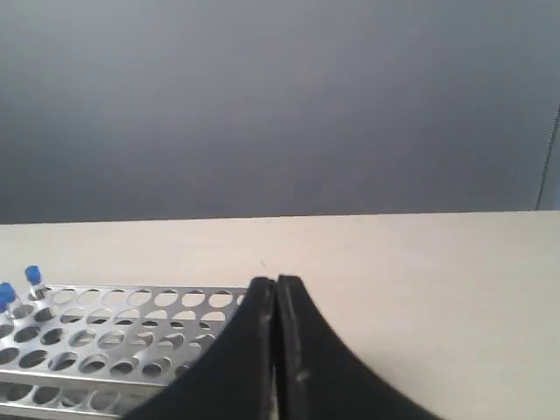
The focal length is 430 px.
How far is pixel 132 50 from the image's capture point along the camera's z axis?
91.6 cm

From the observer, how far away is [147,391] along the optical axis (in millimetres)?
311

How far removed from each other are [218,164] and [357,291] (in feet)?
1.826

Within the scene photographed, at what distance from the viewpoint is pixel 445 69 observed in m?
0.837

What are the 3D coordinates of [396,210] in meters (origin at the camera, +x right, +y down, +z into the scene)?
(0.264, 0.042, 0.967)

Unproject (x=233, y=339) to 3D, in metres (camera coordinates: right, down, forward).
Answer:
(-0.009, 0.028, 0.083)

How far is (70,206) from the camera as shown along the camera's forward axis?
1124 mm

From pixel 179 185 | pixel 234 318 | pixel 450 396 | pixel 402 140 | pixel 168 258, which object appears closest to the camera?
pixel 234 318

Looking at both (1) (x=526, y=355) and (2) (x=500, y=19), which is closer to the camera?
(1) (x=526, y=355)

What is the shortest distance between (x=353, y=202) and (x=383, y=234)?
1.130ft

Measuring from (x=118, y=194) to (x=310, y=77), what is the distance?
1.830 ft

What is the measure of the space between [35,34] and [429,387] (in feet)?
3.273

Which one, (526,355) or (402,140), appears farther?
(402,140)

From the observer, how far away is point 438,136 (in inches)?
34.83

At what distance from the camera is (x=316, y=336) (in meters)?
0.085

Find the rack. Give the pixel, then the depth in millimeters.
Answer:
[114,337], 369 millimeters

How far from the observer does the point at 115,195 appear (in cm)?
108.2

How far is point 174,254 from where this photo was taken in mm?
632
